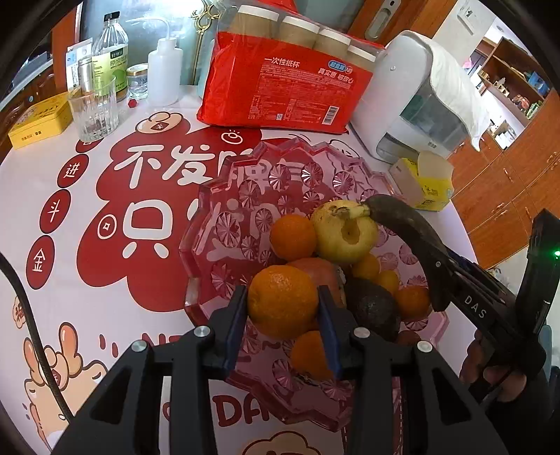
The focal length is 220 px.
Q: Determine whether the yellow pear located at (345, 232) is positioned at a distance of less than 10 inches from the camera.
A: Yes
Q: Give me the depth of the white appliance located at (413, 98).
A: Approx. 10.0 inches
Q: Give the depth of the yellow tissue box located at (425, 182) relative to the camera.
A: Approx. 13.1 inches
